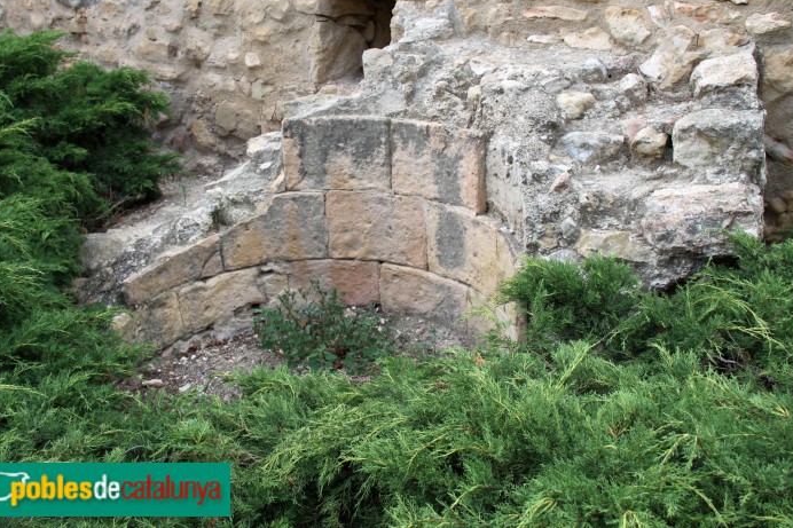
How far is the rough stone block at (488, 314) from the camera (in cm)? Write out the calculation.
Opposite edges: (462, 314), (523, 327)
True span ≈ 28.9 cm
Span in pixels = √((523 − 462)² + (327 − 314)²) = 62 px
Focal length ≈ 850 px
Distance from the camera = focal length × true span ÷ span in pixels = 850 × 28.9 ÷ 62 = 396.2 cm
